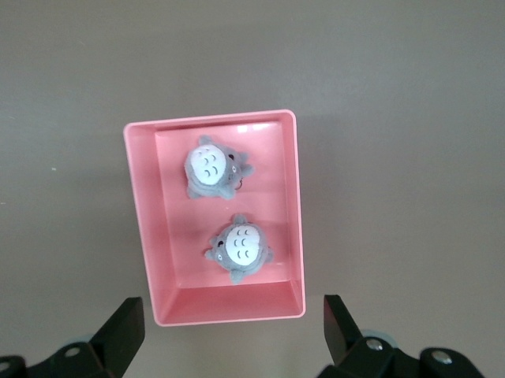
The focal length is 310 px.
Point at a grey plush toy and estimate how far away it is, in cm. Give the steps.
Pixel: (241, 250)
Endpoints: (222, 231), (259, 268)
Apparent size = √((259 - 222)² + (268 - 231)²) = 52 px
True size ≈ 8.6 cm
Distance from the camera = focal length · true size / apparent size = 310 · 8.6 / 52 = 51.3 cm
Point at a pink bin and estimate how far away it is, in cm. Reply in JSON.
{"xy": [193, 291], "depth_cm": 57.1}
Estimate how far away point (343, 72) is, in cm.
49.9
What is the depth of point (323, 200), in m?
0.543
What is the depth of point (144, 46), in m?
0.497
